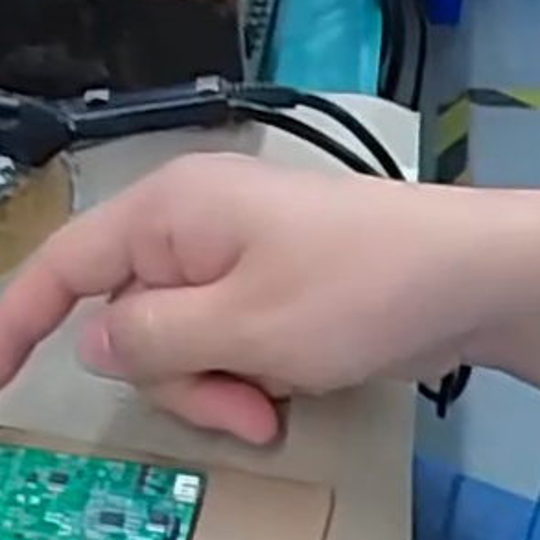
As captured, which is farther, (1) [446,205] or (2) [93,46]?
(2) [93,46]

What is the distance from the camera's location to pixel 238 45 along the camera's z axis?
0.447 m

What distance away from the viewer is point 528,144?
167.2cm

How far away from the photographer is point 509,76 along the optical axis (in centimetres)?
203.9

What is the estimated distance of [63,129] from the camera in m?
0.391

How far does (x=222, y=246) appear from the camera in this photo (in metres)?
0.324

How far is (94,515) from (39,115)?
0.438 feet

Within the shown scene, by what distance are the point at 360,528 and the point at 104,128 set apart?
6.03 inches

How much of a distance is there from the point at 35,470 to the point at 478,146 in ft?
4.577

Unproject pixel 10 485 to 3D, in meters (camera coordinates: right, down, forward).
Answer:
(-0.076, 0.063, 0.348)

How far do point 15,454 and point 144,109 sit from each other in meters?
0.119

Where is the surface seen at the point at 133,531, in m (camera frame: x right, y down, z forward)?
(-0.039, 0.074, 0.335)

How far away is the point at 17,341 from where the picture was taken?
1.158 ft

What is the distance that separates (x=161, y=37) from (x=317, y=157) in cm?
8.8

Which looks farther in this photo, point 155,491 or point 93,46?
point 93,46

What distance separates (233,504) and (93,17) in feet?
0.643

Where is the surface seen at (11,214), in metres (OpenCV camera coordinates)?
(-0.086, -0.018, 0.393)

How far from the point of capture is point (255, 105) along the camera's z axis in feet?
1.299

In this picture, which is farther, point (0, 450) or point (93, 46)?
point (93, 46)

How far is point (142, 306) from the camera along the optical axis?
330mm

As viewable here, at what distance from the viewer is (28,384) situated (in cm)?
37.9
